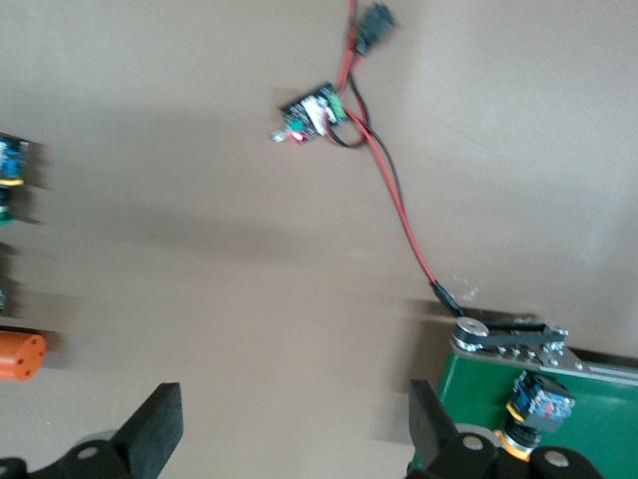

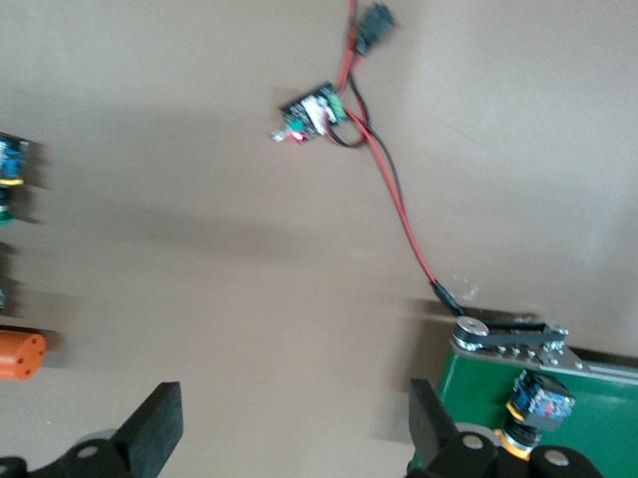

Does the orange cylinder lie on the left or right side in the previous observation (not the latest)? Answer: Left
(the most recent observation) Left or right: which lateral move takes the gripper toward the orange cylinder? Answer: Left
